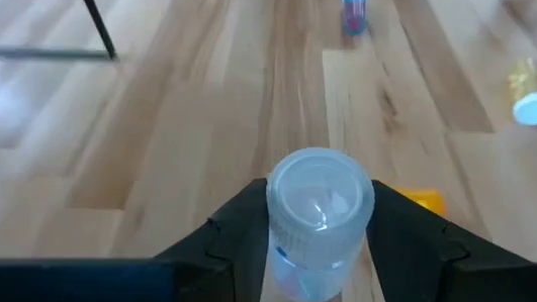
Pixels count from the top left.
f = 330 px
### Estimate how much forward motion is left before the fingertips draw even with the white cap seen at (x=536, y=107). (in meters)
The white cap seen at (x=536, y=107): 0.151 m.

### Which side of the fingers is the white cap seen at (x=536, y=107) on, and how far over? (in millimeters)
180 mm to the right, roughly.

